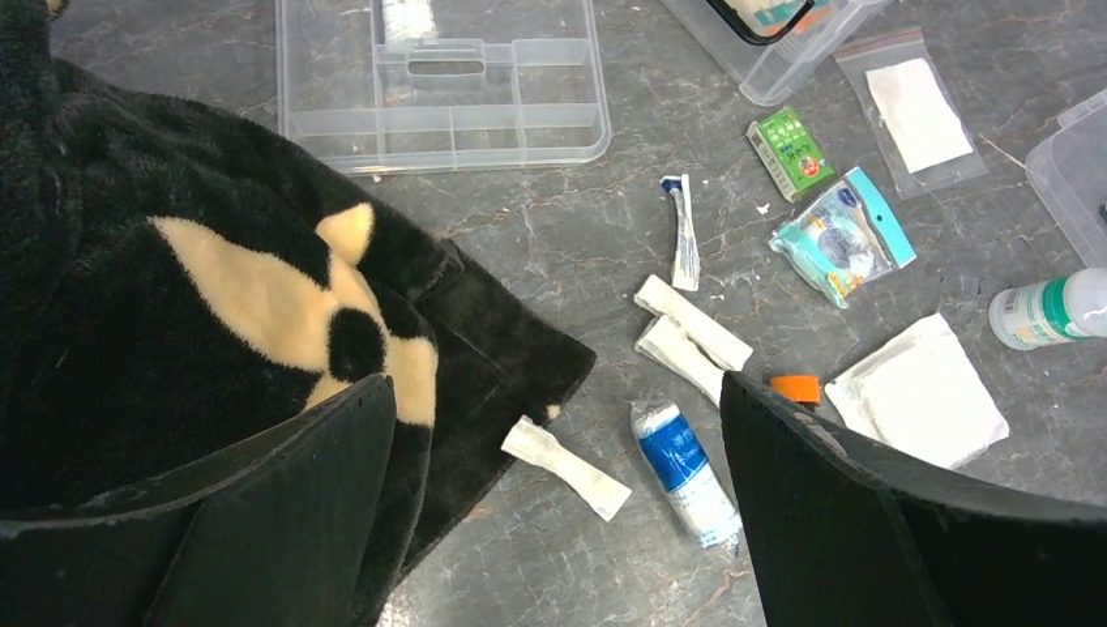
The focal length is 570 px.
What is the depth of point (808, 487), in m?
0.095
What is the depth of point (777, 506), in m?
0.109
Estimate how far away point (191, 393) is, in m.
0.160
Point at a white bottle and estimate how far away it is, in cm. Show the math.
Pixel: (1051, 312)
Endpoints: (1045, 282), (1056, 343)
Apparent span = √((1056 - 1045)² + (343 - 282)²) = 62 px
Physical span ≈ 4.2 cm
Depth = focal length × physical span / apparent span = 570 × 4.2 / 62 = 38.6 cm
